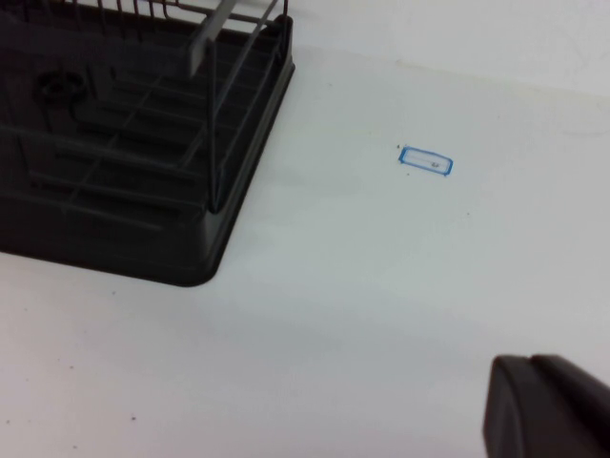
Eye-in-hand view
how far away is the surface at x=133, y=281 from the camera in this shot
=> It's about 0.283 meters away.
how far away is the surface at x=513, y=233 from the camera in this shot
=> It's about 0.350 meters away.
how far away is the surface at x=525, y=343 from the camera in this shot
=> It's about 0.294 meters away.
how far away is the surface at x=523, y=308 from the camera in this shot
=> It's about 0.310 meters away.
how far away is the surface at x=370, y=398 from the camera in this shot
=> It's about 0.258 meters away.
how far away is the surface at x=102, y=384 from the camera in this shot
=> It's about 0.243 meters away.
